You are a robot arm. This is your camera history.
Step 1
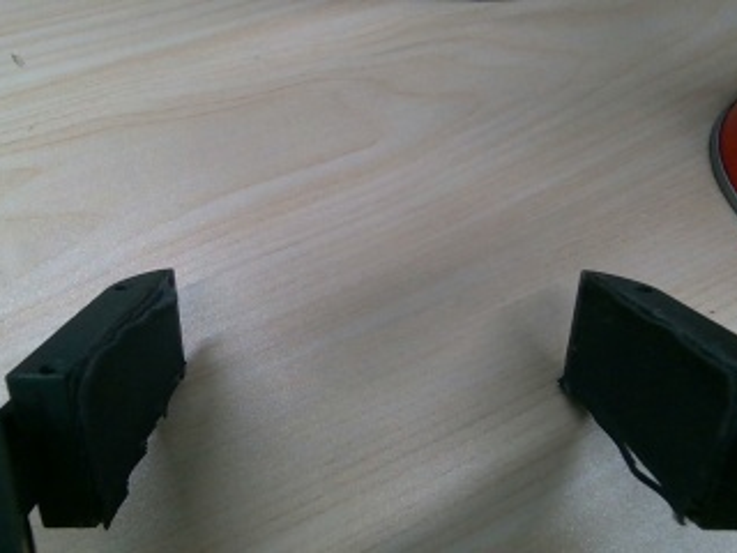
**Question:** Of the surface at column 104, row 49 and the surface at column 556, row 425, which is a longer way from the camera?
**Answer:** The surface at column 104, row 49, by depth.

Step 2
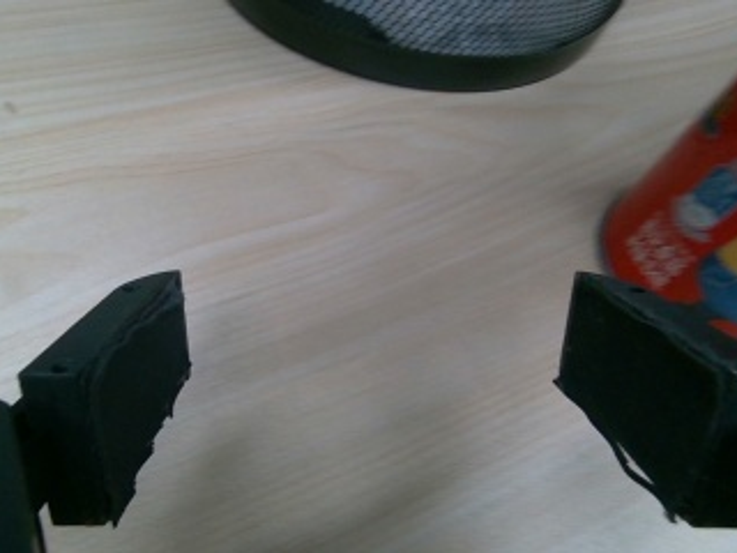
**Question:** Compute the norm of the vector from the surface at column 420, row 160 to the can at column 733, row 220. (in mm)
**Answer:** roughly 92 mm

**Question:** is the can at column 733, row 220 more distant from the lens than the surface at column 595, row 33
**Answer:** No.

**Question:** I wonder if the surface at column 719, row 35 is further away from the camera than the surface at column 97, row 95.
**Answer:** Yes.

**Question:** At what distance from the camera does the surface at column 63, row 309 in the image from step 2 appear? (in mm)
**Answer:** Depth: 128 mm.

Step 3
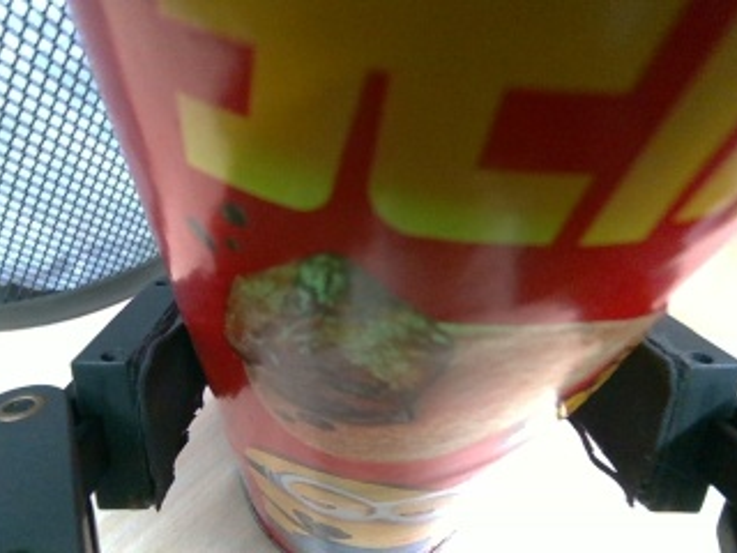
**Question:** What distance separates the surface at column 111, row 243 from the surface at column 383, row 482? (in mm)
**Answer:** roughly 126 mm

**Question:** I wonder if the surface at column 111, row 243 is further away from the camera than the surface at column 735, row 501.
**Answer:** Yes.

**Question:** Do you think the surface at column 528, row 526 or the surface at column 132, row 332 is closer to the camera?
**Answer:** The surface at column 132, row 332 is in front.

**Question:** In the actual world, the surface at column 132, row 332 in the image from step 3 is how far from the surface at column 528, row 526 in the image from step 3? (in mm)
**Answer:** Looks like 126 mm.

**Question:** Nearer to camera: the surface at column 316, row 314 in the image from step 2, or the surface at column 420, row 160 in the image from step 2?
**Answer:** The surface at column 316, row 314 in the image from step 2 is nearer.

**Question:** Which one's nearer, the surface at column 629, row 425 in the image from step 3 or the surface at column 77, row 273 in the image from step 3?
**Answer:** That would be the surface at column 629, row 425 in the image from step 3.

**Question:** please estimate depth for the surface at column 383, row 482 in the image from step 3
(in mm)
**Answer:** Around 71 mm.

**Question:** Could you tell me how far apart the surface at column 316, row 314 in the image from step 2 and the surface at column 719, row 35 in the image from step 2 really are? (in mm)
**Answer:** 257 mm

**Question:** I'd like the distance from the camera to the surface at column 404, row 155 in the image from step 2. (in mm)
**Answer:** Its depth is about 179 mm.

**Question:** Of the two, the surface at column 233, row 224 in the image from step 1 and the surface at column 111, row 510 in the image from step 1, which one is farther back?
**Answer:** The surface at column 233, row 224 in the image from step 1 lies farther out.

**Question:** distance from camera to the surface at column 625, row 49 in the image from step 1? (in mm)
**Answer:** 162 mm, roughly.

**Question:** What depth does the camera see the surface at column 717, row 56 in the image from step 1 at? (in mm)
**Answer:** Roughly 162 mm.

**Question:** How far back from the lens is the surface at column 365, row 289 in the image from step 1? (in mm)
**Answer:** I'd say 116 mm.

